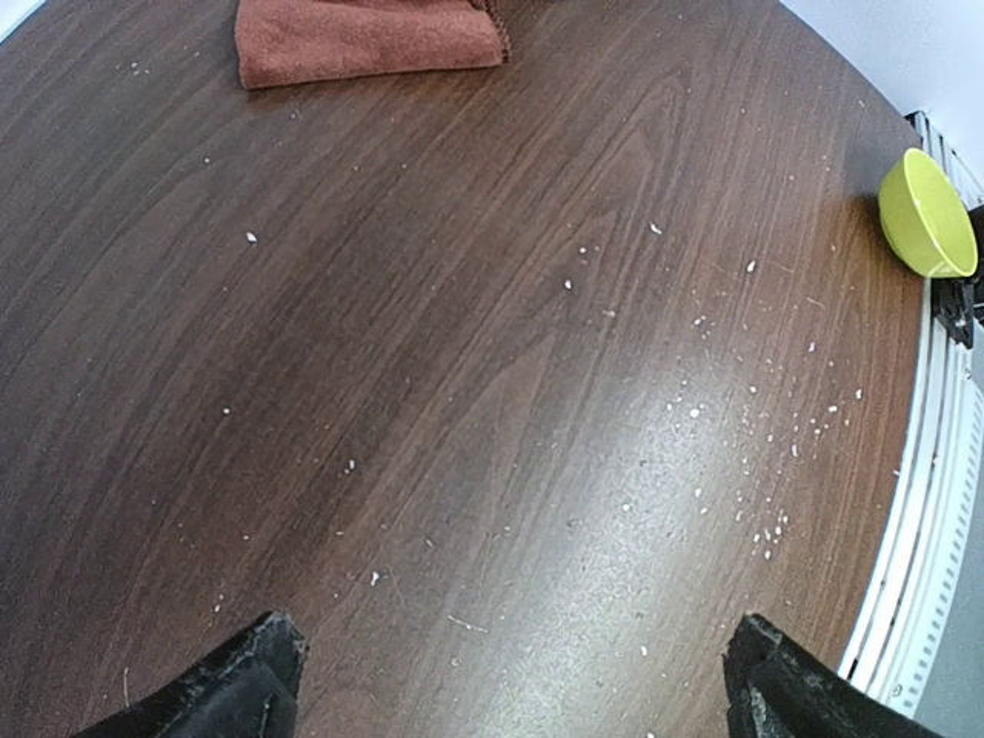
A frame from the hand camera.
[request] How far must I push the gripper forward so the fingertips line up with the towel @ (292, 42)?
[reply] 20.4cm.
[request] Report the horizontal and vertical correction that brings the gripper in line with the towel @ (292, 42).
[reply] 11.4cm left and 16.1cm up.
